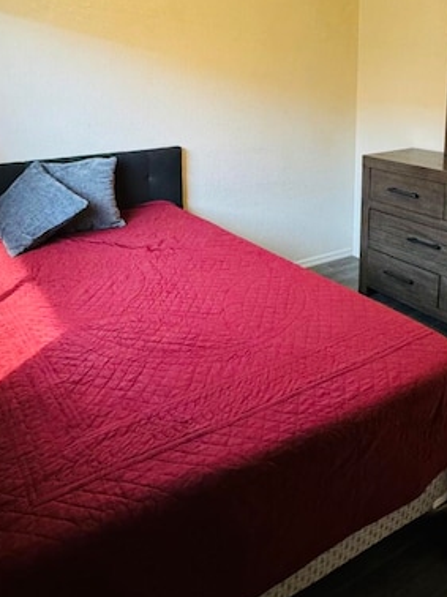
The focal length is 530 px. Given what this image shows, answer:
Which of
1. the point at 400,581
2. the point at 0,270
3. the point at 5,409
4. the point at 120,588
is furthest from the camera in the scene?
the point at 0,270

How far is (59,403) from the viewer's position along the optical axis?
4.74 ft

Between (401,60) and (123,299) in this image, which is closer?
(123,299)

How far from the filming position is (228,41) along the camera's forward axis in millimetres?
3001

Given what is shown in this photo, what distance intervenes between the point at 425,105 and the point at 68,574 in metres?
3.13

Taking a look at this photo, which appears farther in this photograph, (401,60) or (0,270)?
(401,60)

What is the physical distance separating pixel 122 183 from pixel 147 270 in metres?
1.02

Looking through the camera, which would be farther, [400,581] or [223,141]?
[223,141]

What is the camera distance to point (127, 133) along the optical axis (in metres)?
2.93

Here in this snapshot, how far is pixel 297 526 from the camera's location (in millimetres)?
1377

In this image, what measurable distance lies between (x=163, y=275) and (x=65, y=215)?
69cm

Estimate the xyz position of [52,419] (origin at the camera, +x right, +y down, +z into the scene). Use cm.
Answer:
(-42, 27, 139)

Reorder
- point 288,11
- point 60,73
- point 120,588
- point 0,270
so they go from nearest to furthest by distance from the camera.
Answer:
point 120,588 < point 0,270 < point 60,73 < point 288,11

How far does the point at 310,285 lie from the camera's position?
2.00 m

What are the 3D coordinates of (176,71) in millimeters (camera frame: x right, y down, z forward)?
(-285, -1361, 2924)

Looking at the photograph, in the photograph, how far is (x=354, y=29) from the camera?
3.41 metres

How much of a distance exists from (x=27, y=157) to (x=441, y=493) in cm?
236

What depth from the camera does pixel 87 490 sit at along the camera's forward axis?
1.19 metres

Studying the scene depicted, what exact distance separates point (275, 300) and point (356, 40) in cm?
251

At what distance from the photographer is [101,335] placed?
1.73 m

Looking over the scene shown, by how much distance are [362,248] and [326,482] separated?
2.17m

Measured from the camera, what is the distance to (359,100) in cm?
363

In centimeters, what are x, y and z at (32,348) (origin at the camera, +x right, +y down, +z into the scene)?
(-58, 12, 168)
